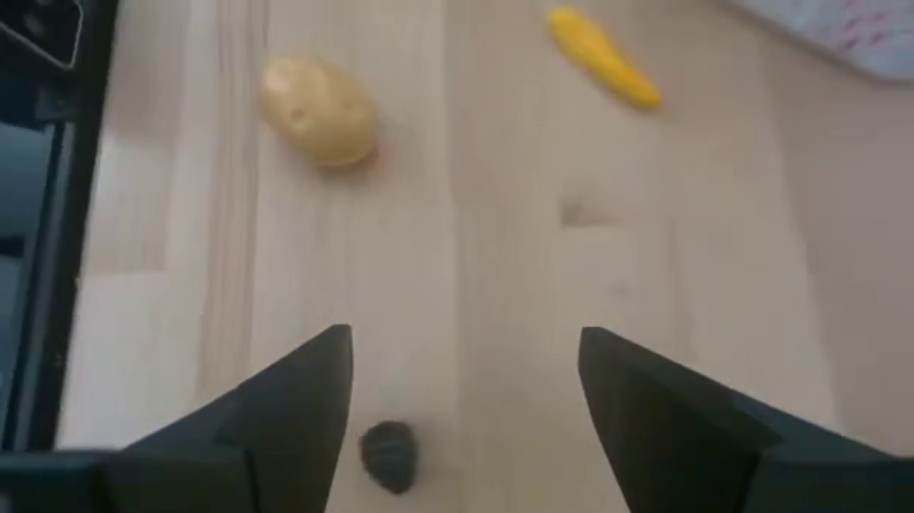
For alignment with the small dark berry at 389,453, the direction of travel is left.
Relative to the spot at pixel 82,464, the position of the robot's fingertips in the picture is higher.
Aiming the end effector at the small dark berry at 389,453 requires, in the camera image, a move down.
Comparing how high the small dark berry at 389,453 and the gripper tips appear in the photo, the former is lower.
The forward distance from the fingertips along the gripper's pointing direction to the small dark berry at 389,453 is 5 cm.
